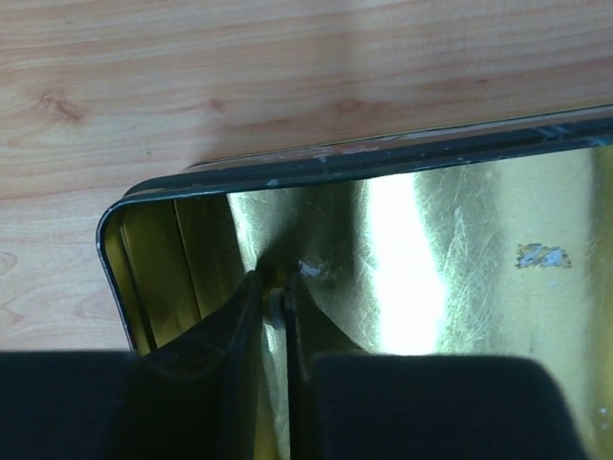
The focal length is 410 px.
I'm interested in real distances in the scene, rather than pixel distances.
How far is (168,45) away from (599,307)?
6.99 inches

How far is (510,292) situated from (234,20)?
0.135 meters

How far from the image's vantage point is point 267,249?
6.01 inches

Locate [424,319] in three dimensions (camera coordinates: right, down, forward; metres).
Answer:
(0.045, 0.034, 0.158)

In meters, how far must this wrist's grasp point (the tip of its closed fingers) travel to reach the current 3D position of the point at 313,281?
0.015

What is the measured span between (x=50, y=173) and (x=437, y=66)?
0.143 m

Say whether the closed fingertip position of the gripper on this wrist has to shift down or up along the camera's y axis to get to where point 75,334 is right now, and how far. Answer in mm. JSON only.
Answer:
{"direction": "down", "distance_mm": 26}

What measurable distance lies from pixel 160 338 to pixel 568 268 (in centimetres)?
14.2

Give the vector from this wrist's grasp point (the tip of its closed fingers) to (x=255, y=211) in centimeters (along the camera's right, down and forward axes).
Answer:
(-0.8, -2.5, 0.0)

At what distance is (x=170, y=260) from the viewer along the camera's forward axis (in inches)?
5.36

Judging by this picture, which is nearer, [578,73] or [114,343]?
[578,73]

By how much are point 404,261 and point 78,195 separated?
125 mm

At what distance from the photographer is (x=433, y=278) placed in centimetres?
15.3

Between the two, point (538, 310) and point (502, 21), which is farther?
point (538, 310)

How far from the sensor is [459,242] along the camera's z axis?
0.148m

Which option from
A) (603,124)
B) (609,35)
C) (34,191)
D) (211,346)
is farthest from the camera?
(34,191)

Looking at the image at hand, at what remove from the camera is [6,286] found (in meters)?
0.167

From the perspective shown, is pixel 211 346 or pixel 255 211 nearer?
pixel 211 346

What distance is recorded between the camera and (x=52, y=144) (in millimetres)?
147

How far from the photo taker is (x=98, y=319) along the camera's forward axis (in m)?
0.169

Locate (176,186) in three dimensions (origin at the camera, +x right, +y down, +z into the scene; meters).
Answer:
(-0.033, -0.011, 0.103)

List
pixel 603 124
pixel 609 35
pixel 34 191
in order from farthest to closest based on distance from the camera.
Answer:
pixel 34 191
pixel 609 35
pixel 603 124

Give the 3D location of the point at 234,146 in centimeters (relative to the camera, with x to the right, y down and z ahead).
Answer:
(-2.5, -2.9, 14.3)

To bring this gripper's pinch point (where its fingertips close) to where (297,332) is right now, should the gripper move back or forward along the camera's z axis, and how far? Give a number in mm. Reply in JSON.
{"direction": "back", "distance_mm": 60}

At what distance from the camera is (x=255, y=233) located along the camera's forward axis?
5.95 inches

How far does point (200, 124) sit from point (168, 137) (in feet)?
0.043

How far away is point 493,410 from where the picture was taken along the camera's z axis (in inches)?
1.22
